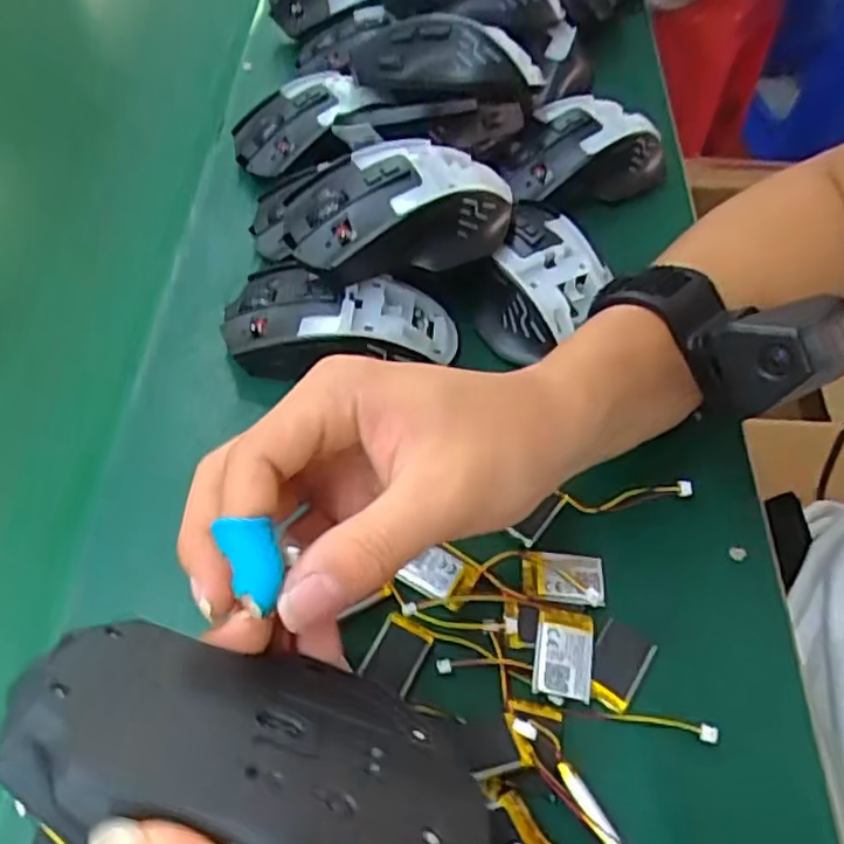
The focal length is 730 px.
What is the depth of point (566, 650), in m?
0.271
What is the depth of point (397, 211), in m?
0.338
